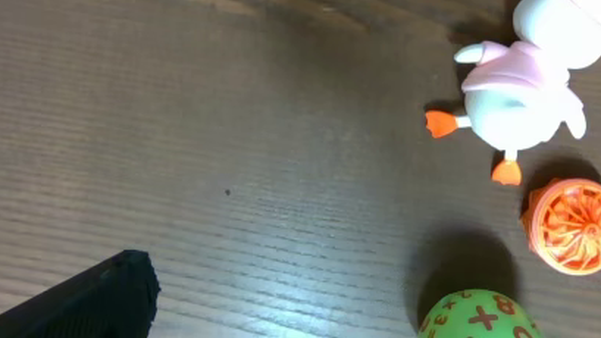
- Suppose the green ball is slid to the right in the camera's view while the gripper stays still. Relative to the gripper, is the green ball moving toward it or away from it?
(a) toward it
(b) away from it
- b
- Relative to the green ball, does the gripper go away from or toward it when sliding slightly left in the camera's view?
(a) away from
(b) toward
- a
